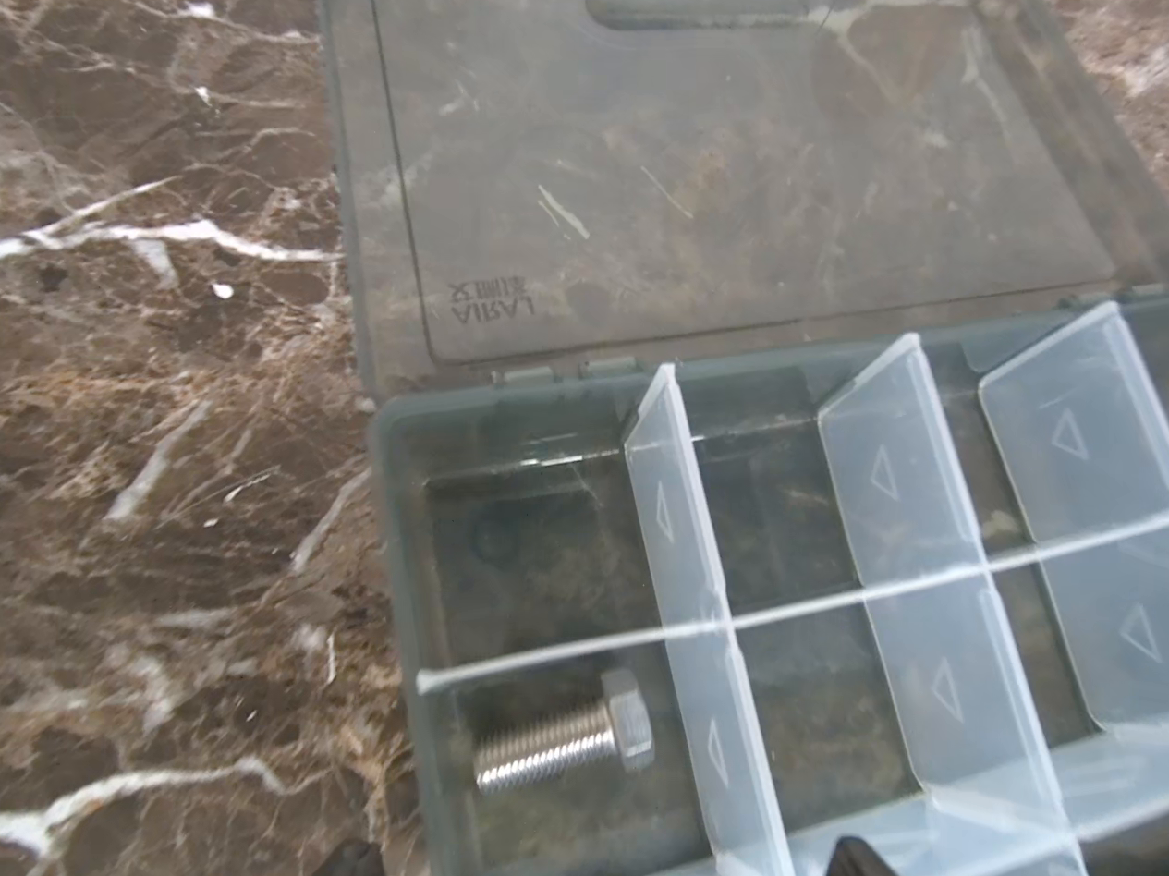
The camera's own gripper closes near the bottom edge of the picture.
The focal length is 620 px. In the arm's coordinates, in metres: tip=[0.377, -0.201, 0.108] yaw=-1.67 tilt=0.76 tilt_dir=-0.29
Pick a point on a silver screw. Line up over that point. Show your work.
Silver screw: at (603, 727)
Spot straight below the gripper: (544, 795)
Offset right in the picture ~ 0.014 m
Offset up in the picture ~ 0.018 m
Picture right, in the arm's axes = (cos(yaw), sin(yaw)) = (cos(-1.67), sin(-1.67)) = (-0.099, -0.995)
Picture up, in the arm's axes = (-sin(yaw), cos(yaw)) = (0.995, -0.099)
Move = offset right * picture right + offset up * picture up = 0.014 * (-0.099, -0.995) + 0.018 * (0.995, -0.099) = (0.017, -0.016) m
Target = tip + move = (0.377, -0.201) + (0.017, -0.016) = (0.394, -0.217) m
Distance to move = sqrt(0.017**2 + (-0.016)**2) = 0.023 m
Lined up before moving (within 0.02 m)? 0.023 >= 0.02, so no
